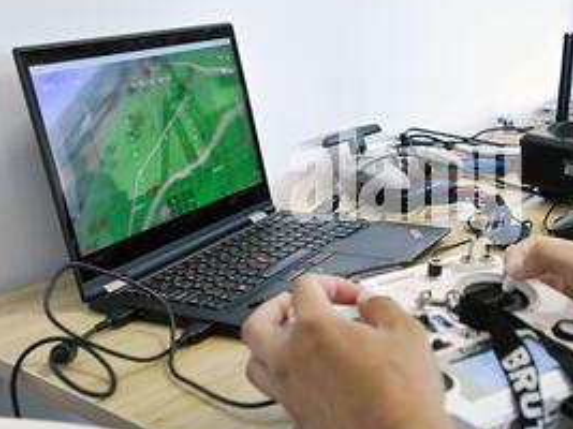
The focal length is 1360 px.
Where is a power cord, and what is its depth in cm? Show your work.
Pixel: (104, 352)
Endpoints: (28, 346), (275, 404)
Span in pixels = √((275 − 28)² + (404 − 346)²) = 254 px
True span ≈ 19.3 cm
Distance = focal length × true span / span in pixels = 1360 × 19.3 / 254 = 103.3 cm
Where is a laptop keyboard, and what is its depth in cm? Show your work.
Pixel: (247, 260)
Endpoints: (162, 294), (363, 222)
Span in pixels = √((363 − 162)² + (294 − 222)²) = 214 px
True span ≈ 18.5 cm
Distance = focal length × true span / span in pixels = 1360 × 18.5 / 214 = 117.6 cm
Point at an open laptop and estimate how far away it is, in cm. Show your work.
Pixel: (179, 179)
Endpoints: (16, 54), (363, 273)
Span in pixels = √((363 − 16)² + (273 − 54)²) = 410 px
True span ≈ 35.5 cm
Distance = focal length × true span / span in pixels = 1360 × 35.5 / 410 = 117.8 cm
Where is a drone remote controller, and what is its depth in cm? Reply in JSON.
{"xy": [477, 354], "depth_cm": 94.5}
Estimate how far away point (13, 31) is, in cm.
113.7
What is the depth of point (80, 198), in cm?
109.7
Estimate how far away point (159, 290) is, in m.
1.114
